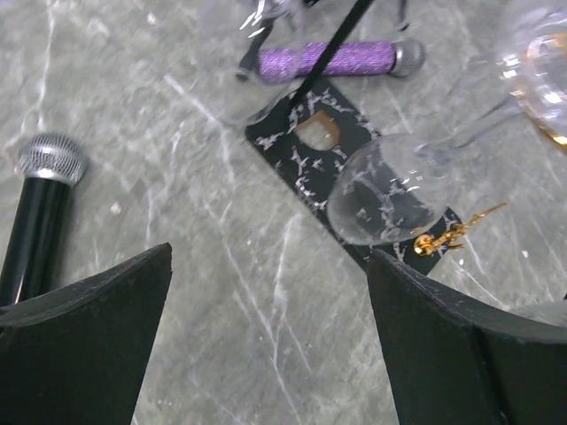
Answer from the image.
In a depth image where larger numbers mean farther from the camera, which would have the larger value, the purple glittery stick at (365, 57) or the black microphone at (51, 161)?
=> the purple glittery stick
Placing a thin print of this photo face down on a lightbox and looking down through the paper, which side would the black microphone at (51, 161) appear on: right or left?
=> right
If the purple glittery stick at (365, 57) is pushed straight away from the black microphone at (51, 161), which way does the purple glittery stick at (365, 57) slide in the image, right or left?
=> right
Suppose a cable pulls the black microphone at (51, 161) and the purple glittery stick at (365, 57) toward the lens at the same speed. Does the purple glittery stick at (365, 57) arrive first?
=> no
